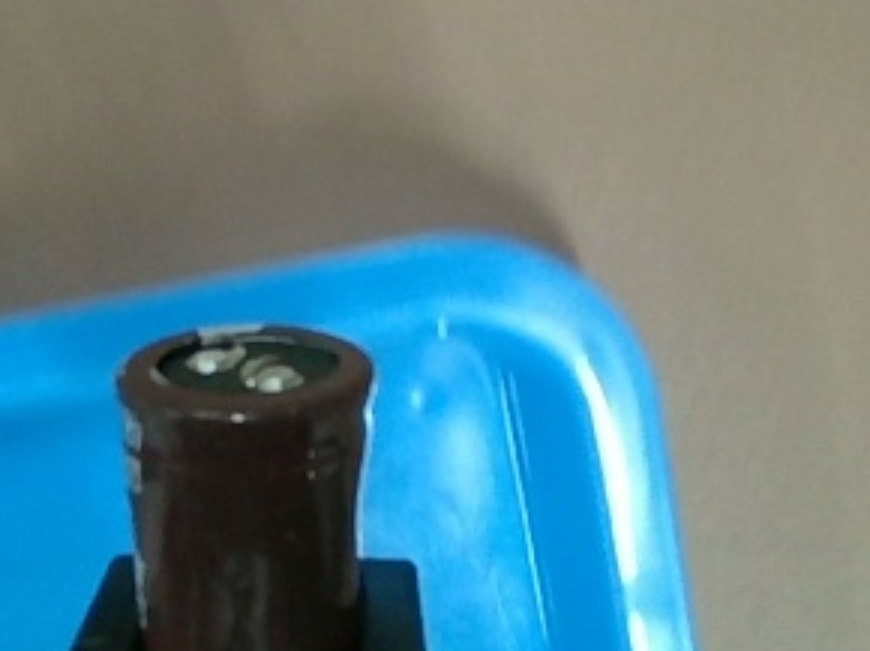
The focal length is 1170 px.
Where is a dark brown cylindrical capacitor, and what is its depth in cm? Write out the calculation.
Pixel: (241, 412)
Edges: (142, 609), (355, 609)
Size in pixels = 355 - 142 = 213 px
True size ≈ 2.4 cm
Distance = focal length · true size / size in pixels = 1170 · 2.4 / 213 = 13.2 cm
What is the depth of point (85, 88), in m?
0.219
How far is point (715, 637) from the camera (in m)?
0.241
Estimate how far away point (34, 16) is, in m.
0.217
